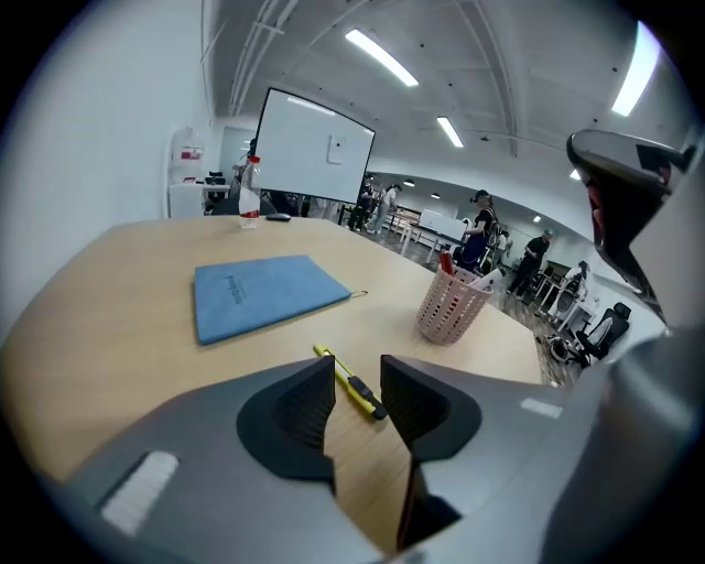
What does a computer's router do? Directs data between networks
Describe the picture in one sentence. A gripper reaches over a wooden table holding a yellow cutter, a blue folder, a pink basket and a bottle, with people and a whiteboard in the room behind.
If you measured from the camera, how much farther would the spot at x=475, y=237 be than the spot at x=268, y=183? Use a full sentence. In this image, the spot at x=475, y=237 is behind the spot at x=268, y=183 by roughly 32.2 inches.
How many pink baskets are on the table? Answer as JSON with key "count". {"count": 1}
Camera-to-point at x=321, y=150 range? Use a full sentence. In camera coordinates, the point at x=321, y=150 has a depth of 50.7 inches.
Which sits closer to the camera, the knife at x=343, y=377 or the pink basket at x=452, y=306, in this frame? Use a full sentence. When the knife at x=343, y=377 and the pink basket at x=452, y=306 are compared by distance to the camera, the closer is the knife.
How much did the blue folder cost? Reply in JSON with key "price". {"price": "can't tell from the photo"}
